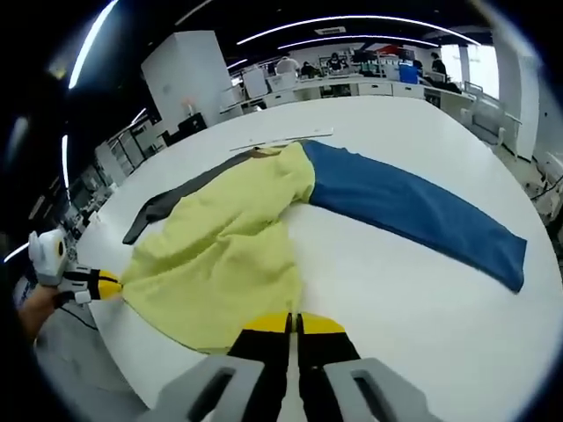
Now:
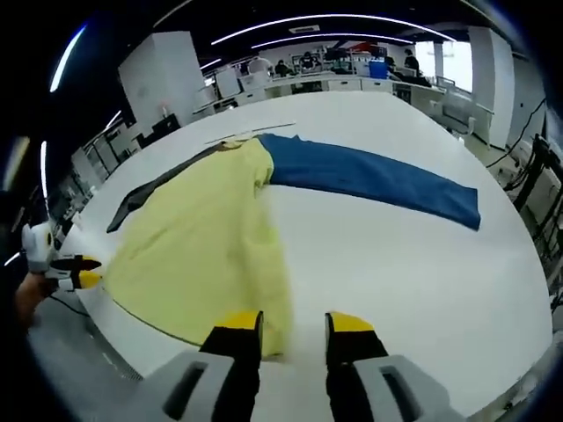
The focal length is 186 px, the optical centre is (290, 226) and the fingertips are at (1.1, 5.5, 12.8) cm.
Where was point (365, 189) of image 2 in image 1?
[412, 228]
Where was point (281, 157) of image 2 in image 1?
[325, 170]
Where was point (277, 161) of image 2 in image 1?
[319, 173]
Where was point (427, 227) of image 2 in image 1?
[467, 282]
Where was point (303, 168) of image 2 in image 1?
[350, 187]
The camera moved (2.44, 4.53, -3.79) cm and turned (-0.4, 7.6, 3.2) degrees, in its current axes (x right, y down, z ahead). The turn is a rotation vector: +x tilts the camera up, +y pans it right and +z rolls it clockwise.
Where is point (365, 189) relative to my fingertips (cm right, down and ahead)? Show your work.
In image 1: (412, 228)
Lens distortion: too large to triangulate
Estimated depth ≈ 21.4 cm
Right of the camera ≈ 9.3 cm
Down from the camera ≈ -4.6 cm
From the fingertips = (right, down, depth) - fingertips = (9.3, -4.6, 21.4) - (1.1, 5.5, 12.8) = (8.2, -10.1, 8.6) cm
Would the fingertips close on that exact spot? no
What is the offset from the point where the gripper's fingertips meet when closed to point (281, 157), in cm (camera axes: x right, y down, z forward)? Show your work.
In image 1: (325, 170)
Lens distortion: too large to triangulate
Estimated depth ≈ 29.3 cm
Right of the camera ≈ -1.5 cm
Down from the camera ≈ -11.5 cm
From the fingertips = (right, down, depth) - fingertips = (-1.5, -11.5, 29.3) - (1.1, 5.5, 12.8) = (-2.6, -17.0, 16.5) cm
Would the fingertips close on that exact spot? no
